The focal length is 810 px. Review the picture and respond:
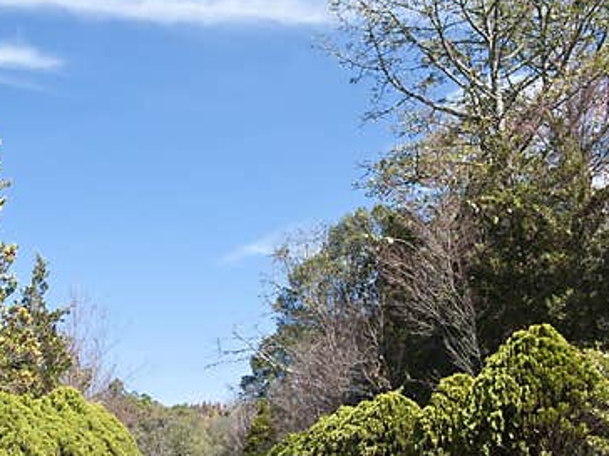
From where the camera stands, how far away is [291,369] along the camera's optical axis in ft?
96.2

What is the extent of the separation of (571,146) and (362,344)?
11.0 m

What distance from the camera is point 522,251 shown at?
52.7ft

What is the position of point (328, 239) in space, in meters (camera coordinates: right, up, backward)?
(1.13, -0.56, -38.35)

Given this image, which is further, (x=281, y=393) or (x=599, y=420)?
(x=281, y=393)

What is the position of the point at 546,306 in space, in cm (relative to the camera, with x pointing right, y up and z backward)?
(459, -150, -1555)

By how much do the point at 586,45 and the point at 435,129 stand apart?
202 inches

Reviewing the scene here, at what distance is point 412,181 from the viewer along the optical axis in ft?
70.9

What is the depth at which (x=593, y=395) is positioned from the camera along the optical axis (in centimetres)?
975

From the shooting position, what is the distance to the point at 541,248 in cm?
1581

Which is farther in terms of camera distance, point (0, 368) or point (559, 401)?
point (0, 368)

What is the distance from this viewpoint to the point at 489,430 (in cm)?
1015

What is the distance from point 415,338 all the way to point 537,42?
9.14 meters

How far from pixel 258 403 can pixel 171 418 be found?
13.1 metres

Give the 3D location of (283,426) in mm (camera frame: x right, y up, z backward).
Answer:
(-912, -8574, -34897)

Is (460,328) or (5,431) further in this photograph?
(460,328)

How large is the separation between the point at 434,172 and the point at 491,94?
3.46 m

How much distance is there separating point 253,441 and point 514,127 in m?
18.8

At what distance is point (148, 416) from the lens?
44.8 meters

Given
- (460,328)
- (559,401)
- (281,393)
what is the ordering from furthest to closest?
1. (281,393)
2. (460,328)
3. (559,401)

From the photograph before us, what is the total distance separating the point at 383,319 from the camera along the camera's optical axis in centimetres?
2421

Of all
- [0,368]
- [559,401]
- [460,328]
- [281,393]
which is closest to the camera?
[559,401]

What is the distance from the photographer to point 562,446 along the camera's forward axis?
984cm
